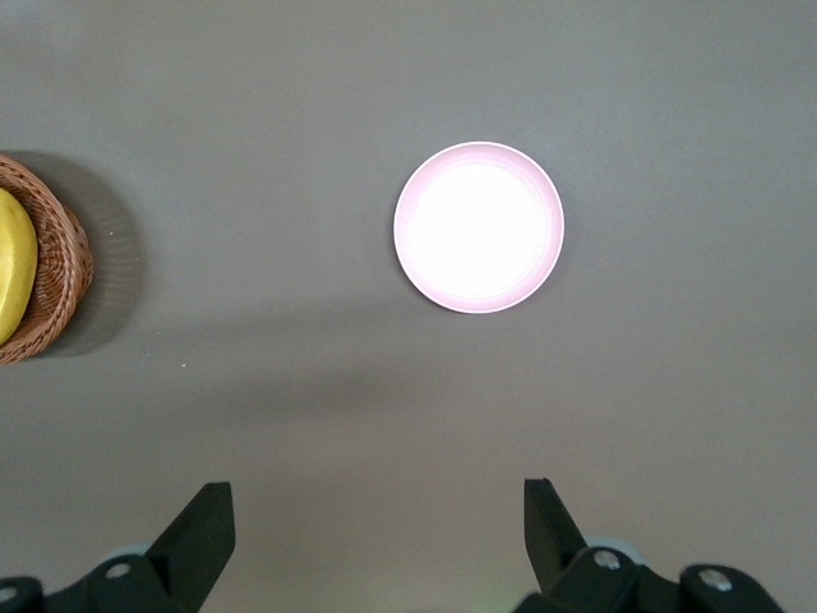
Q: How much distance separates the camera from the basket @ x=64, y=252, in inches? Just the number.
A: 21
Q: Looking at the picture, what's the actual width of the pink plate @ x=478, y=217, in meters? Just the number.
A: 0.19
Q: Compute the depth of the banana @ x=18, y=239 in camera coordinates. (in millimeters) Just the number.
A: 555
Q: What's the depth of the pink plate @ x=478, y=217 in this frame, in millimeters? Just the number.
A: 580
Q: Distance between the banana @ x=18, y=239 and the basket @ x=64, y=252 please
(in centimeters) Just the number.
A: 7
